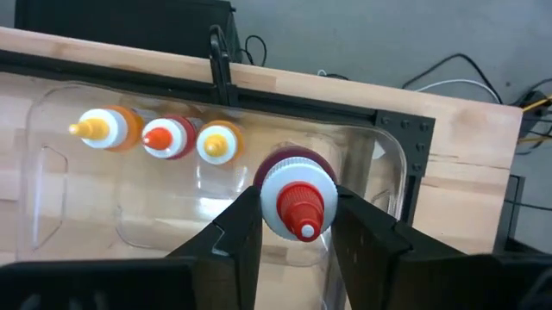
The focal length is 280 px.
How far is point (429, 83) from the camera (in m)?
1.15
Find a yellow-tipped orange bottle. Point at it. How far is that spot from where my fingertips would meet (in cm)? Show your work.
Where the fingertips would meet: at (301, 201), depth ~ 10.9 cm
Yellow-tipped orange bottle: at (108, 128), depth ~ 18.5 cm
Forward = object depth - fingertip depth = 18.5 - 10.9 = 7.6 cm
Right of the fingertips ~ -12.1 cm
Down from the fingertips ~ -3.5 cm
Distance = sqrt(forward**2 + right**2 + down**2) = sqrt(7.6**2 + (-12.1)**2 + (-3.5)**2) = 14.7 cm
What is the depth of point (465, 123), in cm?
30.0
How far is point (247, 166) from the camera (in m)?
0.29
